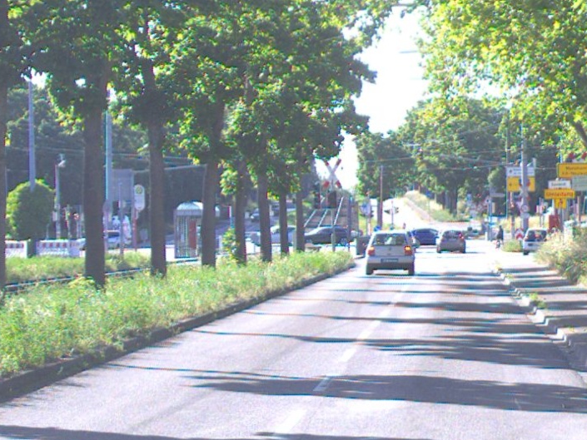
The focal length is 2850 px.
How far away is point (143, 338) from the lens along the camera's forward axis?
34390 mm

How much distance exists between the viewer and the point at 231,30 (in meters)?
54.8

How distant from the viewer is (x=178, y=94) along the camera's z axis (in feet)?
178

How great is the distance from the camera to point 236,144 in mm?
63970

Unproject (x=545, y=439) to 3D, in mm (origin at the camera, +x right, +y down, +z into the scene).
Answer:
(1779, 1546, 20075)

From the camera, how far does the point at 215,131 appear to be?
64006mm

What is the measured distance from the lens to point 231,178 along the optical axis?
64.4m

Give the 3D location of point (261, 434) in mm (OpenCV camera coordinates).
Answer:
(-234, 1533, 20527)

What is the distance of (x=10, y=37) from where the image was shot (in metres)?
32.4

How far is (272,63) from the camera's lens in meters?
63.4

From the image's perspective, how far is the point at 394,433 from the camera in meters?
20.5

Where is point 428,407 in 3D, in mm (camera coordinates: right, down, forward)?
(1125, 1555, 23737)
